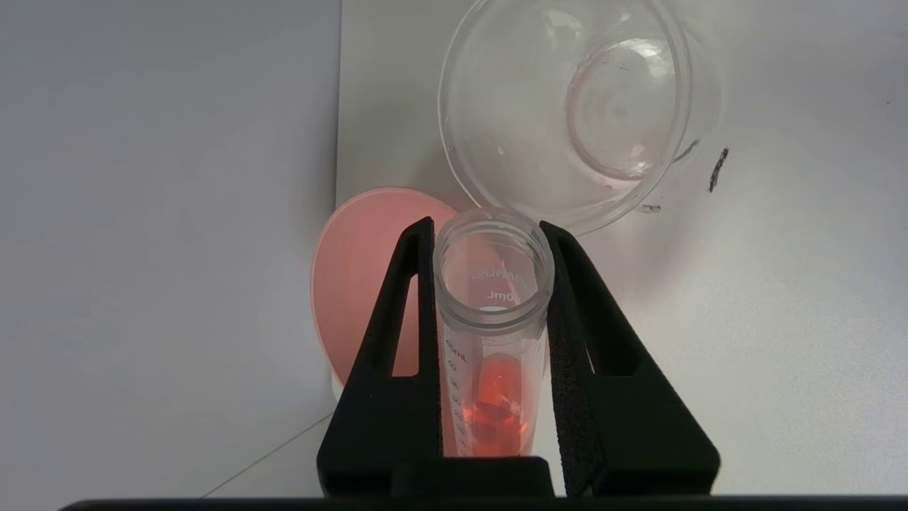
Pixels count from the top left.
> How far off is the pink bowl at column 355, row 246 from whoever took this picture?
approximately 27.9 cm
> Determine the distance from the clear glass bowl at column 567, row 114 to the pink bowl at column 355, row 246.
approximately 14.3 cm
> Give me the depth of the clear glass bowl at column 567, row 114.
approximately 24.0 cm
